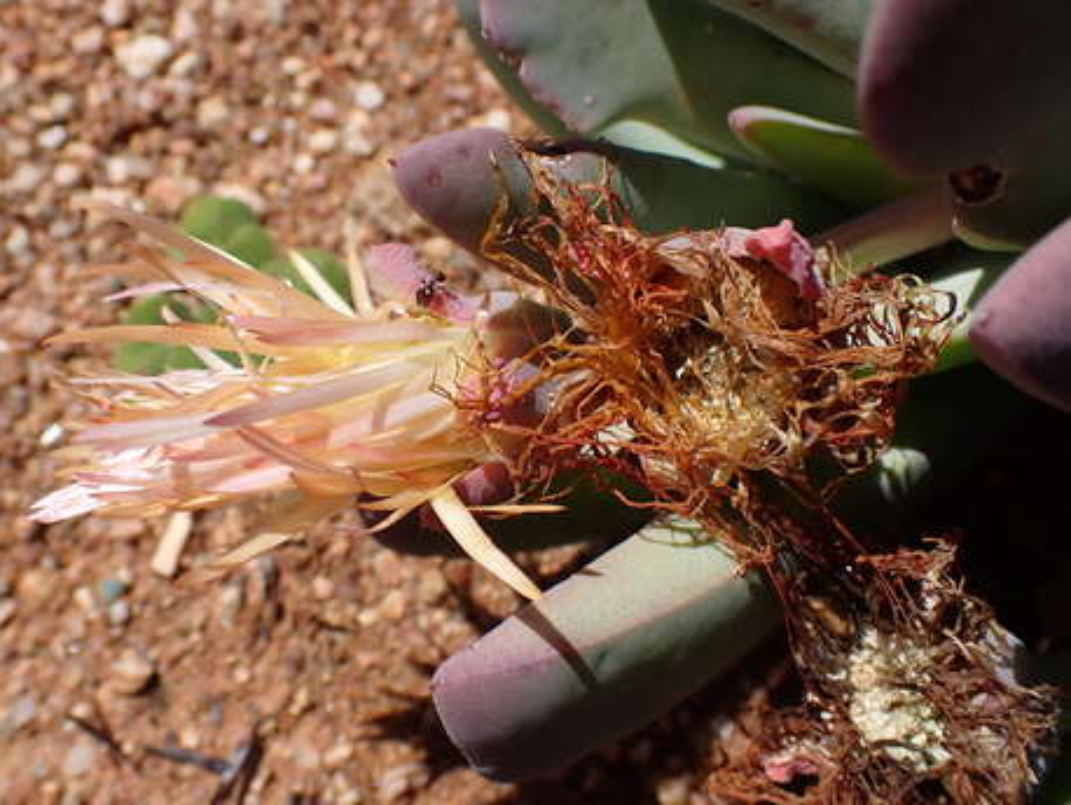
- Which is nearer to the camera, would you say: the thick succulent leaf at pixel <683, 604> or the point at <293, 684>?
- The thick succulent leaf at pixel <683, 604>
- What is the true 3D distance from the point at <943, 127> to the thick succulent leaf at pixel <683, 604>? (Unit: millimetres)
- 38 millimetres
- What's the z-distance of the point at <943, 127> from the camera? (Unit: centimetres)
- 12.0 centimetres
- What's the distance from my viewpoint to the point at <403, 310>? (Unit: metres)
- 0.145 metres
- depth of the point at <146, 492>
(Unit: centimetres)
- 13.6 centimetres
